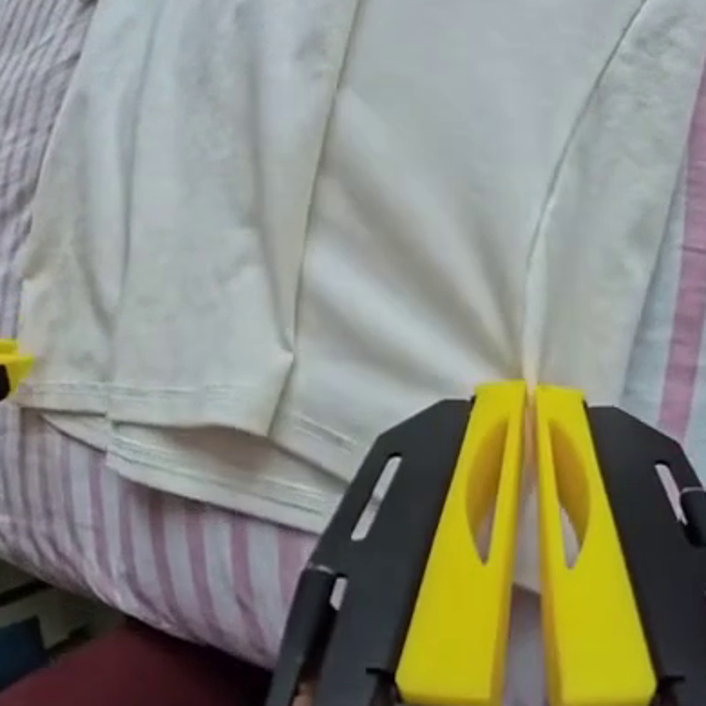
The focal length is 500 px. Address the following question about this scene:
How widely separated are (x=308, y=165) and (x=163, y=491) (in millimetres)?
195

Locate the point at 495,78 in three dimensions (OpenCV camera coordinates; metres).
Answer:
(0.056, -0.125, 0.206)

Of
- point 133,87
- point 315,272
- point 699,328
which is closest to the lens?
point 699,328

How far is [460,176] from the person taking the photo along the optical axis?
0.212 meters

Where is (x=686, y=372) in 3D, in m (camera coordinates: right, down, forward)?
(0.132, 0.006, 0.171)

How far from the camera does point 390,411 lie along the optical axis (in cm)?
22.1

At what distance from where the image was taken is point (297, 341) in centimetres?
24.6

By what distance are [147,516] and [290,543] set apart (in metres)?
0.112

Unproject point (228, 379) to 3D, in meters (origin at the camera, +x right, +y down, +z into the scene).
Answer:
(-0.063, 0.012, 0.260)

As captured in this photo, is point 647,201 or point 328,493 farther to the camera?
point 328,493

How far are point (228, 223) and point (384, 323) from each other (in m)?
0.108

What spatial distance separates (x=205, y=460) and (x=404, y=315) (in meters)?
0.133

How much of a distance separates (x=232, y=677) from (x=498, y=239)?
0.373 metres

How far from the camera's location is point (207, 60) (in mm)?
294

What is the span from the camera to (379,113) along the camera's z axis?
0.759 feet

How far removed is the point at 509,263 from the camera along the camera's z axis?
199 millimetres

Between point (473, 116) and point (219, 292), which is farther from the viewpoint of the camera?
point (219, 292)

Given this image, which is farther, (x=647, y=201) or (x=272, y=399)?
(x=272, y=399)

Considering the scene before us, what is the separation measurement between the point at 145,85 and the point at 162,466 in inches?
9.58

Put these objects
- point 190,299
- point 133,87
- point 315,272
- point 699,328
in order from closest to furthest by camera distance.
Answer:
1. point 699,328
2. point 315,272
3. point 190,299
4. point 133,87

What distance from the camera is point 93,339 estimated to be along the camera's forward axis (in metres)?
0.328

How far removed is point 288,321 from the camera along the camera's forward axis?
247mm

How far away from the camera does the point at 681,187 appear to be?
0.173 m
